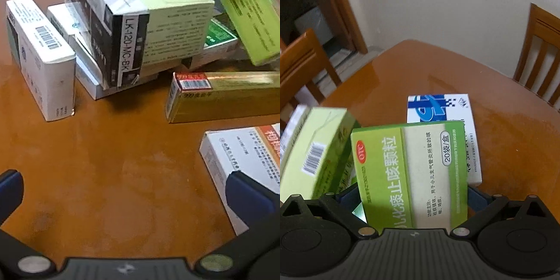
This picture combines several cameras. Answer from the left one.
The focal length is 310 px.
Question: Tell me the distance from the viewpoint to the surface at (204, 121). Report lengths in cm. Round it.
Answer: about 27 cm

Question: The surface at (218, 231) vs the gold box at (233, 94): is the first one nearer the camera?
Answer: yes

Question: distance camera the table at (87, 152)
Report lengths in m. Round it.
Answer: about 0.23 m

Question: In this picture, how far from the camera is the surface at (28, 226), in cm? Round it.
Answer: about 19 cm

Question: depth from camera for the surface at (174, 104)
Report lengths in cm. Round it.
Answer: about 25 cm

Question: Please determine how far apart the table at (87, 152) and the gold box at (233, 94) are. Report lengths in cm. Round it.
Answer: about 13 cm

